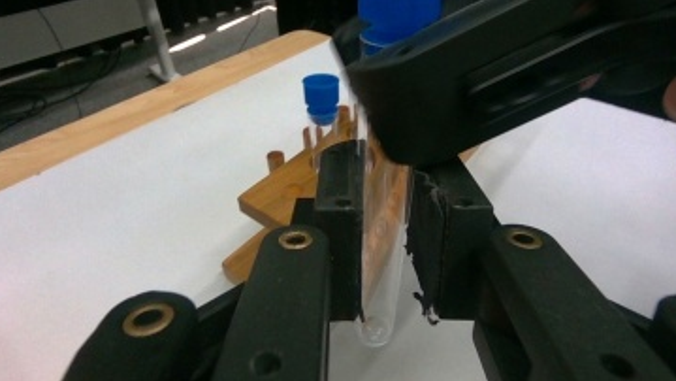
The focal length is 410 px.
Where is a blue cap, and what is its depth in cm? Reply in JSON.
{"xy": [321, 83], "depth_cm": 18.0}
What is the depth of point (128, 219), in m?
0.29
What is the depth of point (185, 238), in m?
0.28
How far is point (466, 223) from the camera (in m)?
0.07
